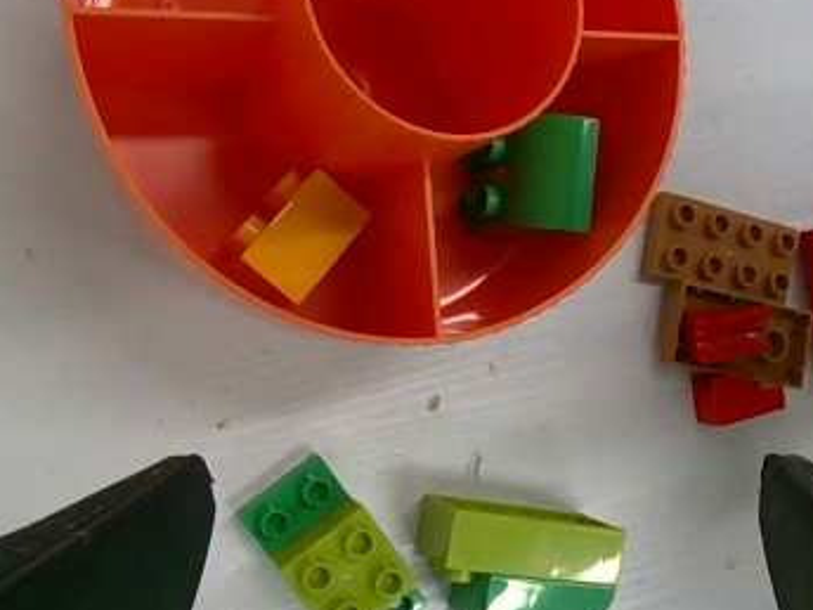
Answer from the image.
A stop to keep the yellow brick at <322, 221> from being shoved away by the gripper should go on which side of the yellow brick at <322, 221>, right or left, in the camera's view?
left
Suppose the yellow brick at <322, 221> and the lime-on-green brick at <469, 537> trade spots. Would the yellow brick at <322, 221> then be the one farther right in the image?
yes
